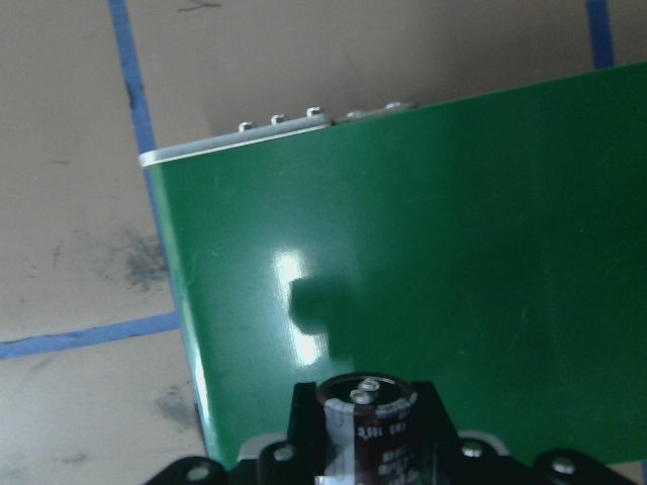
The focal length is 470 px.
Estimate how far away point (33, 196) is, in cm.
27.4
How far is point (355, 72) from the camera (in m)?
0.246
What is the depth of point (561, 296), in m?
0.181
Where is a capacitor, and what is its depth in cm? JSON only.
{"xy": [367, 406], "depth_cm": 13.5}
